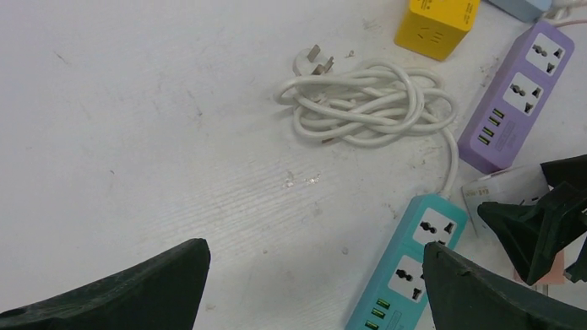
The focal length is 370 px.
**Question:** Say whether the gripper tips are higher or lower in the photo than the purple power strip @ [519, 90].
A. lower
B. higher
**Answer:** A

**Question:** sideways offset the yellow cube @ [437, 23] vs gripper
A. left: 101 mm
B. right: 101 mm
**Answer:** B

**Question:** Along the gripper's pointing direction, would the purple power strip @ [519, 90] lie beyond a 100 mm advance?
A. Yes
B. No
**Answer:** A

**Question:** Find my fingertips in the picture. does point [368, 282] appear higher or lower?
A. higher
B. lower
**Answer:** B

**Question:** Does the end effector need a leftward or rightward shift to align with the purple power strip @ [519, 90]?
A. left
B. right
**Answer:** B

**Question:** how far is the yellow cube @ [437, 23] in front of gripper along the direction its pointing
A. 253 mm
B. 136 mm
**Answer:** A

